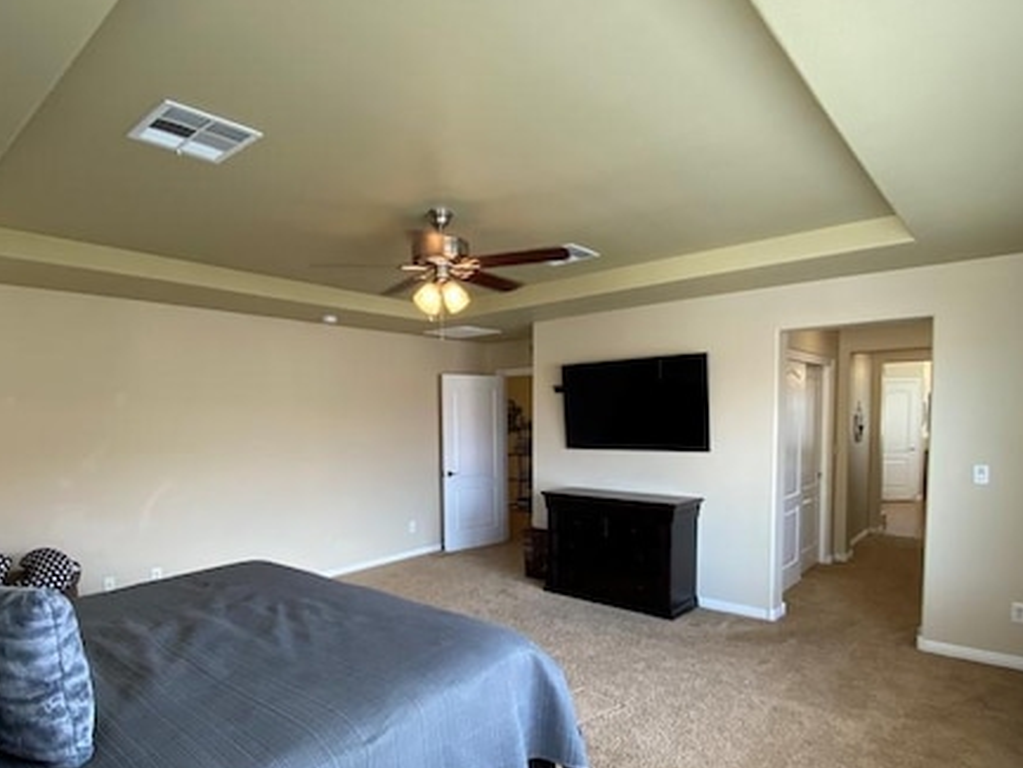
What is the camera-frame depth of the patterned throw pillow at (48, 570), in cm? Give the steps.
Edge pixels: (16, 571), (81, 571)
Real size across the line of sight ≈ 39.6 cm
Size in pixels = 81 - 16 = 65 px
Focal length ≈ 650 px
Distance = focal length × real size / size in pixels = 650 × 39.6 / 65 = 396.0 cm
